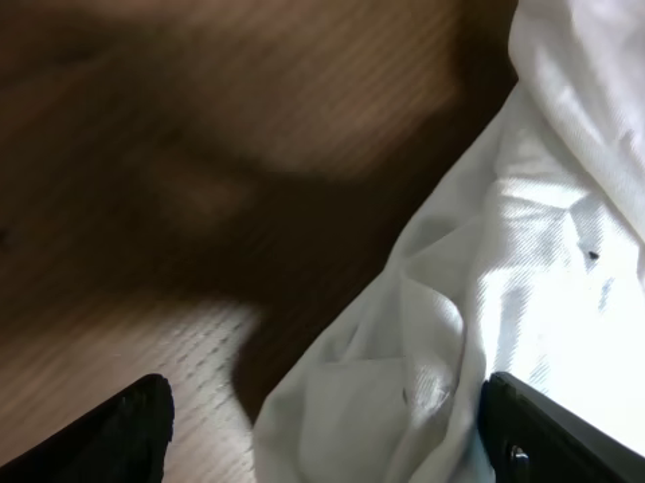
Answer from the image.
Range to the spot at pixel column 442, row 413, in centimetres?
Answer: 10 centimetres
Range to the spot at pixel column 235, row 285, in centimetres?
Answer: 14 centimetres
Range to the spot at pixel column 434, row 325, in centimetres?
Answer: 10 centimetres
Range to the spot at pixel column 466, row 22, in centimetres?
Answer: 15 centimetres
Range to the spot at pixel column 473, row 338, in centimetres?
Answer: 10 centimetres
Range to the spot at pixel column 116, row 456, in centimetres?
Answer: 7 centimetres
